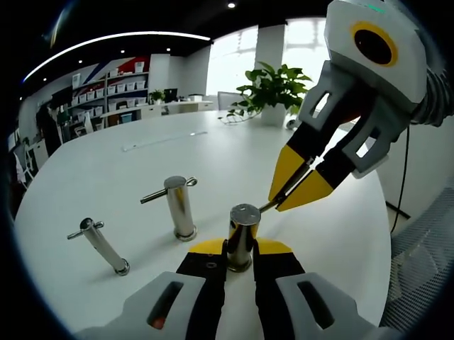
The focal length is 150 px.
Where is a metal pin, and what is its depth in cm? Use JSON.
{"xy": [245, 215], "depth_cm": 9.4}
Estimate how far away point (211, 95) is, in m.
3.949
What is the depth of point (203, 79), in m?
4.062
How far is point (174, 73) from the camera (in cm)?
431.6
